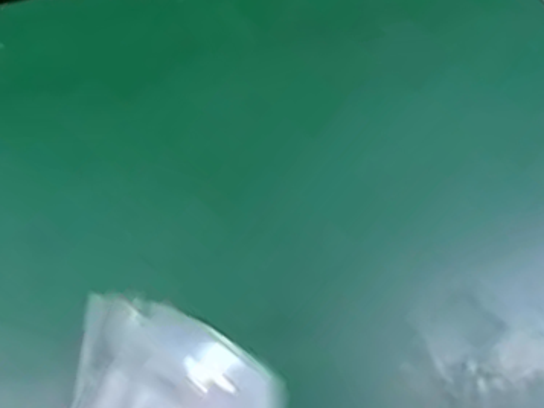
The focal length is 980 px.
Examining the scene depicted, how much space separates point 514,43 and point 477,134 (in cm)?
13.8

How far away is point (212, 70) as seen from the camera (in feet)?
3.932

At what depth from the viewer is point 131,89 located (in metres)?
1.185

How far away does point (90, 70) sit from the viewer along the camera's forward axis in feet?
3.900

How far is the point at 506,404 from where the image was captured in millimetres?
876

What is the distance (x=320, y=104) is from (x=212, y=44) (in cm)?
15.4

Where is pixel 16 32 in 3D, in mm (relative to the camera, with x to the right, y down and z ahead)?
(-315, -211, 1207)

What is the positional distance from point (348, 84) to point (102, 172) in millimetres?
311

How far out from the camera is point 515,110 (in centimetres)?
111.5

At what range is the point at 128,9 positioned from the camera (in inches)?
48.03

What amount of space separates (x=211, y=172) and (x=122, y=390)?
0.629 meters

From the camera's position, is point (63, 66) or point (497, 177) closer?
point (497, 177)

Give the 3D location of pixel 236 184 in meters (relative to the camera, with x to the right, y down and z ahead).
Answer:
(-0.041, -0.022, 1.149)

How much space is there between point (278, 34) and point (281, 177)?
0.629 ft

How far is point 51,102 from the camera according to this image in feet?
3.825

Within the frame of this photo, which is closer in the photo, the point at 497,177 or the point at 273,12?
the point at 497,177

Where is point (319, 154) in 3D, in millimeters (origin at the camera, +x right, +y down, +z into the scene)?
(56, -59, 1157)

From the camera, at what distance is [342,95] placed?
1.181m

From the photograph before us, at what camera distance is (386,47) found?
119.1cm

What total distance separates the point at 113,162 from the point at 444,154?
38.3cm
